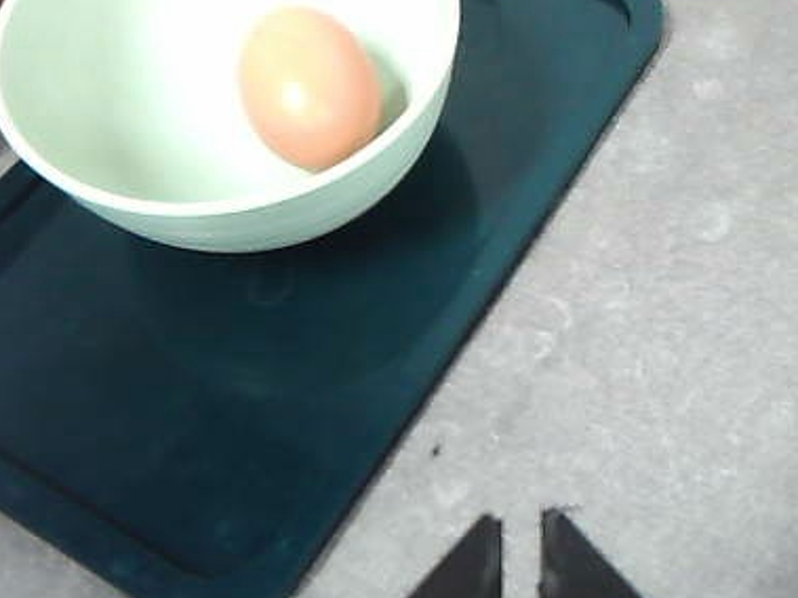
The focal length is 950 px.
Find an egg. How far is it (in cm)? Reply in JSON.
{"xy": [308, 89], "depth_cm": 28.3}
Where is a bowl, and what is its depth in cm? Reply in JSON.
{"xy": [146, 129], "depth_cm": 30.8}
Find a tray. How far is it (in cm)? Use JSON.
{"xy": [251, 424], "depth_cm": 27.6}
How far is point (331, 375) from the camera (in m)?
0.283
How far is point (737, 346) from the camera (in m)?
0.290
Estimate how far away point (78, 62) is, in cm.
29.2
